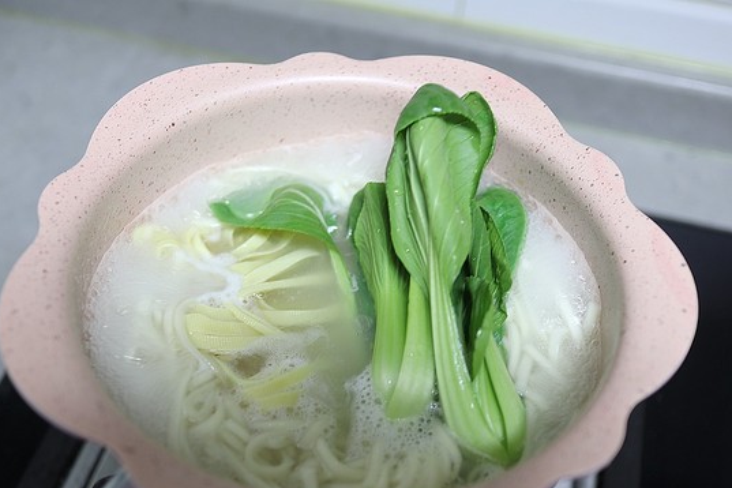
depth of pixel [297, 322]
Measure in cm. Just the number. 46.3
Please compute the straight-line distance between the green leafy vegetable located at [445, 267] and pixel [297, 322]. Measure in cm. Just the number. 5.5
Depth estimate for the green leafy vegetable located at [445, 267], please. Measure in cm. Just the number. 44.1
Tell me how far into the scene pixel [142, 281] sits, measured from the camera. Measure in cm. Just the number. 46.0
What is the depth value of pixel [723, 483]? Measure in cm. Just the number. 50.3
need distance pixel [142, 281] to pixel [723, 483]
Measure in cm. Just the number. 22.2
